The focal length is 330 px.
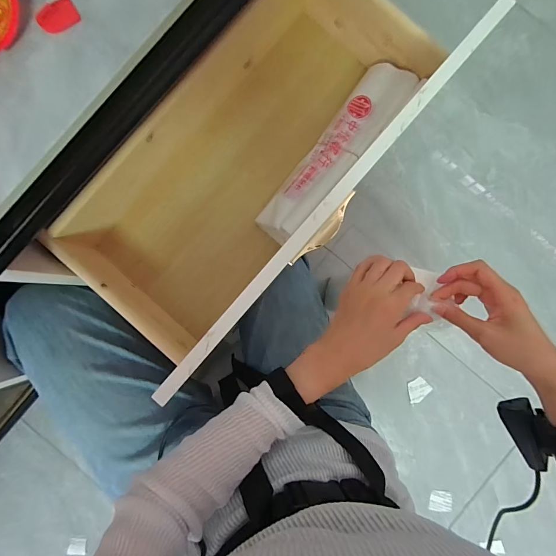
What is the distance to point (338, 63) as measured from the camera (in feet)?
1.736

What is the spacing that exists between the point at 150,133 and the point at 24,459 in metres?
0.789

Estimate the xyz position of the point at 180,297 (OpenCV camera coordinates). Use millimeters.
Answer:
(-151, 30, 504)

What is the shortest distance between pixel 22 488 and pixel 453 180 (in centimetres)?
125.2

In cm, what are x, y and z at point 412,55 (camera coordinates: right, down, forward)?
(17.5, -29.1, 44.4)

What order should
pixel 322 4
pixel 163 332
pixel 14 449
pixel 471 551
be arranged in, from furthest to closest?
pixel 14 449, pixel 322 4, pixel 163 332, pixel 471 551

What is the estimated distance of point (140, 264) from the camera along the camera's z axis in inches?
19.93

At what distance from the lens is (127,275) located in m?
0.503

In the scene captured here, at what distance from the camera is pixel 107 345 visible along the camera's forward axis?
479 mm

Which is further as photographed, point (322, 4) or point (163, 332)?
point (322, 4)

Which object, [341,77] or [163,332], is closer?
[163,332]

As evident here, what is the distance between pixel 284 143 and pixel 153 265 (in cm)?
28.1

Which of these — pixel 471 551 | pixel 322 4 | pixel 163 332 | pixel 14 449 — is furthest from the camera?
pixel 14 449

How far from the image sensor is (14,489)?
75.5cm

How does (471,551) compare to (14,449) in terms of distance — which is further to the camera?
(14,449)

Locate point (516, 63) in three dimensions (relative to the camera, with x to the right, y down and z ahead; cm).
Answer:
(60.3, -54.4, 86.5)

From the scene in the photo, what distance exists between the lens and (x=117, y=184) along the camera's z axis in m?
0.446

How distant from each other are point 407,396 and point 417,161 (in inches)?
22.13

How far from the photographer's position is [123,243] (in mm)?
505

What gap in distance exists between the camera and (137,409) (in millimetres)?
448

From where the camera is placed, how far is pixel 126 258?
505 mm

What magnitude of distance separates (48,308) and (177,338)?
0.201 m

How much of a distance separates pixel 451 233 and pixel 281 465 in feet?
2.220
